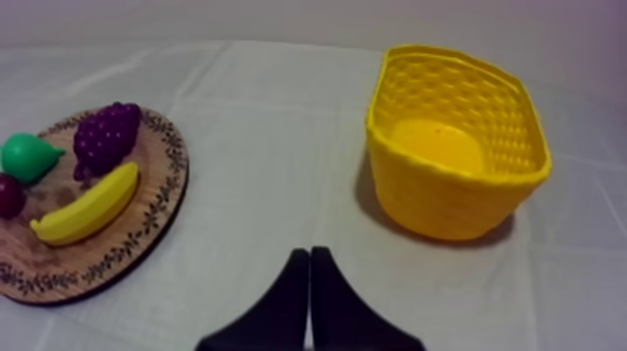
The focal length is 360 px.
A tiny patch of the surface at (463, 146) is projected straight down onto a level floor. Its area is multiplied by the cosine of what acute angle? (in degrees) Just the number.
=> 4
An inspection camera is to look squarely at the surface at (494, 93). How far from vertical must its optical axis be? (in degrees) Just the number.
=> 75
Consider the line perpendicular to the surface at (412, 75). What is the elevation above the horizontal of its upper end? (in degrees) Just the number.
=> 9
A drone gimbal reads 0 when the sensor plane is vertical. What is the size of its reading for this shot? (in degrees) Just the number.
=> 47
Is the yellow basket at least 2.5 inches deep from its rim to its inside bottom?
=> Yes
